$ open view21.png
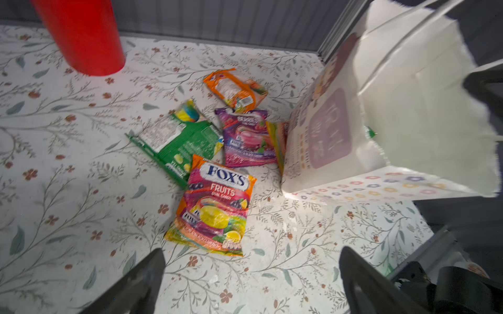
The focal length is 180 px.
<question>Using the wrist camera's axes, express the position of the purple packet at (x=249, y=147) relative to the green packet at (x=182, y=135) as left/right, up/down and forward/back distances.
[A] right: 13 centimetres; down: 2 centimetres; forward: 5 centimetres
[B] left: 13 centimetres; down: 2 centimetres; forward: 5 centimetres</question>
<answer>A</answer>
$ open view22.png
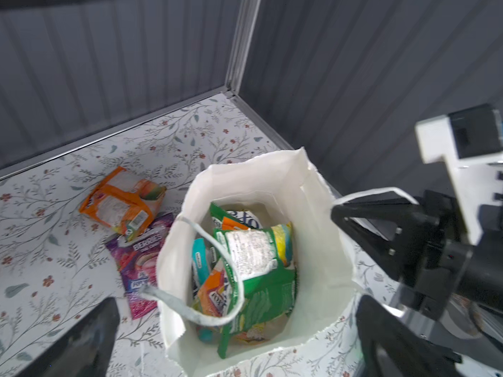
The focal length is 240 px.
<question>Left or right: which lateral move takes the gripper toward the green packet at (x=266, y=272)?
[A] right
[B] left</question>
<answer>A</answer>
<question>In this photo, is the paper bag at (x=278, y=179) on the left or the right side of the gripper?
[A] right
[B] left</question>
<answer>A</answer>
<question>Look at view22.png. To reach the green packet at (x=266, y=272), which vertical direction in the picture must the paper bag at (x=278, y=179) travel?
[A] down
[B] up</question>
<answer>A</answer>
